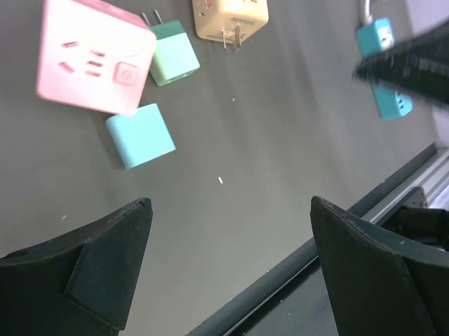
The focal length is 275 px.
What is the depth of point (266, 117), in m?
0.329
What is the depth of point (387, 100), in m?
0.454
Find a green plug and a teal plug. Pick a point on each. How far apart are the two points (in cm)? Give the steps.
Green plug: at (173, 61), depth: about 23.9 cm
Teal plug: at (140, 136), depth: about 21.8 cm
Offset in the image plane: about 7.1 cm
Depth offset = 23.9 - 21.8 = 2.1 cm
Straight-line distance = sqrt(offset in the image plane^2 + depth offset^2) = sqrt(7.1^2 + 2.1^2) = 7.4 cm
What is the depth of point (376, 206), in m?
0.446
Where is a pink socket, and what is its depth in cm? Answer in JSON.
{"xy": [94, 59], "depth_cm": 16.8}
